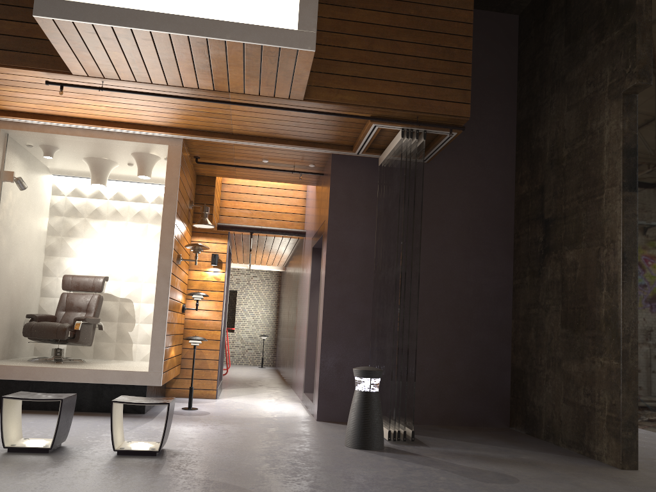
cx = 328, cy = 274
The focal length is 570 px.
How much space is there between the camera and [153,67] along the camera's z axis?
468cm

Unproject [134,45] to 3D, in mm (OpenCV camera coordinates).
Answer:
(-1473, -1743, 4326)

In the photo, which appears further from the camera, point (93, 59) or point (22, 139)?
point (22, 139)

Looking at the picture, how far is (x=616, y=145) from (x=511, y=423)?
10.8 feet

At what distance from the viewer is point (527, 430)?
618 centimetres

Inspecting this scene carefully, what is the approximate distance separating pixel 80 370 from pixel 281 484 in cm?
321

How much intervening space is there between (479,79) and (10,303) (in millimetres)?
6172

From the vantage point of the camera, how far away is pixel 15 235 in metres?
6.53

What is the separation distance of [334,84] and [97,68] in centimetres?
204

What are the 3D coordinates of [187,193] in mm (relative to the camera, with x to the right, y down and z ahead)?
(-1743, -1007, 7034)

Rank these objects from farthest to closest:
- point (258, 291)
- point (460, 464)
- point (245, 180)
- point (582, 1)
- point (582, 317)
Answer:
point (258, 291) > point (245, 180) > point (582, 1) > point (582, 317) > point (460, 464)

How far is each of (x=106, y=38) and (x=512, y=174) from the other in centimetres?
476

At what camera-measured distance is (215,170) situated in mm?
7638

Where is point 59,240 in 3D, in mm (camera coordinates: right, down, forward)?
(-3573, -451, 7561)

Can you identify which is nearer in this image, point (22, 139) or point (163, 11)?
point (163, 11)

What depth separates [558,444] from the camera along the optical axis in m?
5.55

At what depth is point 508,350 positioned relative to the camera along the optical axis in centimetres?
668

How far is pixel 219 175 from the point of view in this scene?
7850 mm

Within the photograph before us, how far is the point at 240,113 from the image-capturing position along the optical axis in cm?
555

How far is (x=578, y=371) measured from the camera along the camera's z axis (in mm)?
5318

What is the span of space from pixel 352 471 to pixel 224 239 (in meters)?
4.59

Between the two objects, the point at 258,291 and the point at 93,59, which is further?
the point at 258,291

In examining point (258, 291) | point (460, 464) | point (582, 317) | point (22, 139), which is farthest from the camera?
point (258, 291)
